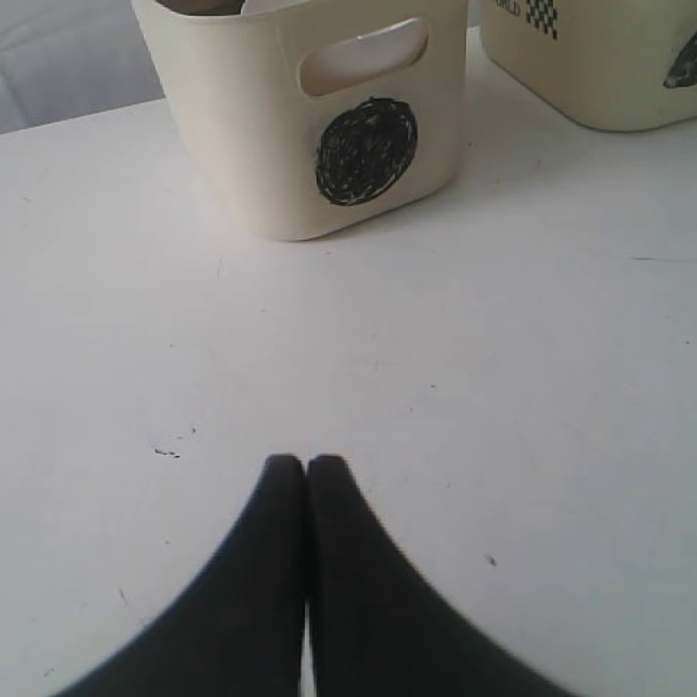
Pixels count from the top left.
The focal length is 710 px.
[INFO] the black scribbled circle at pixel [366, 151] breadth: 0.069 metres
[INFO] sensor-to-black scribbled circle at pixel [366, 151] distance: 0.432 metres
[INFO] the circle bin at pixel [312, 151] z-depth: 0.417 metres
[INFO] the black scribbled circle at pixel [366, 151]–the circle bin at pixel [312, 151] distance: 0.036 metres
